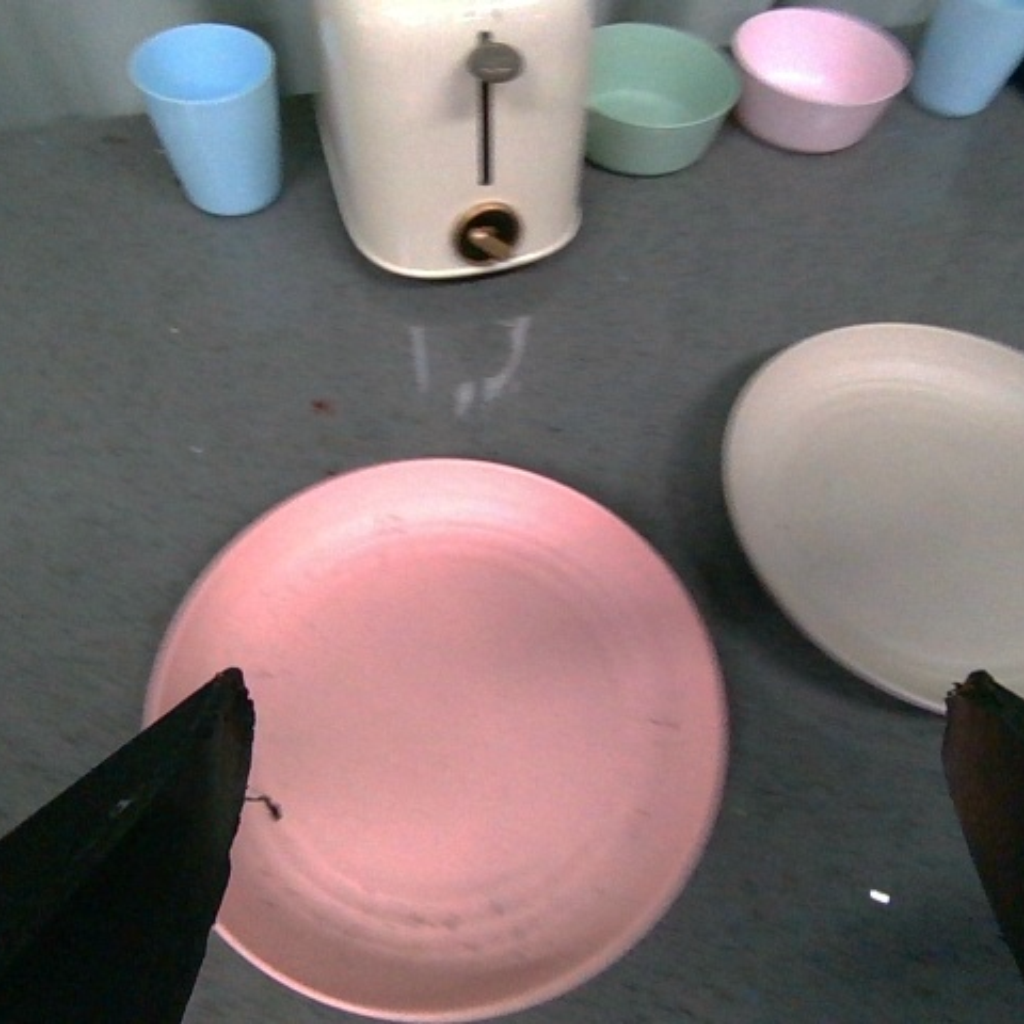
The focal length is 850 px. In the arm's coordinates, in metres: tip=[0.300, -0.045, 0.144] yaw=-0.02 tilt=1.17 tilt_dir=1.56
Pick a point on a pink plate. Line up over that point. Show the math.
Pink plate: at (483, 673)
Spot straight below the gripper: (537, 990)
Gap right in the image ≈ -0.023 m
Gap up in the image ≈ 0.127 m
Image right, in the arm's axes = (cos(yaw), sin(yaw)) = (cos(-0.02), sin(-0.02)) = (1.000, -0.020)
Image up, in the arm's axes = (-sin(yaw), cos(yaw)) = (0.020, 1.000)
Move = gap right × image right + gap up × image up = -0.023 × (1.000, -0.020) + 0.127 × (0.020, 1.000) = (-0.020, 0.127) m
Target = tip + move = (0.300, -0.045) + (-0.020, 0.127) = (0.280, 0.082) m
Distance to move = √((-0.020)² + 0.127²) = 0.129 m
Lined up already (within 0.02 m)? 0.129 ≥ 0.02, so no
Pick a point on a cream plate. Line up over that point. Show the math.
Cream plate: at (948, 510)
Spot straight below the gripper: (537, 990)
Gap right in the image ≈ 0.204 m
Gap up in the image ≈ 0.215 m
Image right, in the arm's axes = (cos(yaw), sin(yaw)) = (cos(-0.02), sin(-0.02)) = (1.000, -0.020)
Image up, in the arm's axes = (-sin(yaw), cos(yaw)) = (0.020, 1.000)
Move = gap right × image right + gap up × image up = 0.204 × (1.000, -0.020) + 0.215 × (0.020, 1.000) = (0.208, 0.211) m
Target = tip + move = (0.300, -0.045) + (0.208, 0.211) = (0.508, 0.166) m
Distance to move = √(0.208² + 0.211²) = 0.296 m
Lined up already (within 0.02 m)? 0.296 ≥ 0.02, so no
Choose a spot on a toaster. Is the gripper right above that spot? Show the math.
Toaster: at (449, 105)
Spot straight below the gripper: (537, 990)
Gap right in the image ≈ -0.042 m
Gap up in the image ≈ 0.341 m
Image right, in the arm's axes = (cos(yaw), sin(yaw)) = (cos(-0.02), sin(-0.02)) = (1.000, -0.020)
Image up, in the arm's axes = (-sin(yaw), cos(yaw)) = (0.020, 1.000)
Move = gap right × image right + gap up × image up = -0.042 × (1.000, -0.020) + 0.341 × (0.020, 1.000) = (-0.035, 0.342) m
Target = tip + move = (0.300, -0.045) + (-0.035, 0.342) = (0.265, 0.297) m
Distance to move = √((-0.035)² + 0.342²) = 0.344 m
Lined up (within 0.02 m)? 0.344 ≥ 0.02, so no
